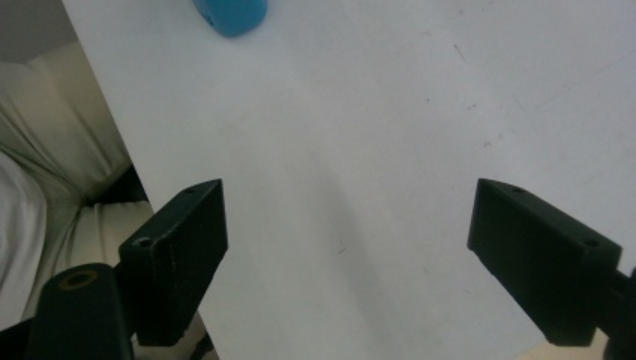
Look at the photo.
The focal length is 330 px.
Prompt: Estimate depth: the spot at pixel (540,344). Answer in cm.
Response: Depth: 19.1 centimetres.

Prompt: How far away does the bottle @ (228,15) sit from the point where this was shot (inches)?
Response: Roughly 8.3 inches from the viewpoint.

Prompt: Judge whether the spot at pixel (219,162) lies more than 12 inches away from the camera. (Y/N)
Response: N

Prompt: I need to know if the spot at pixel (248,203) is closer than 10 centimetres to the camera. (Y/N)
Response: N

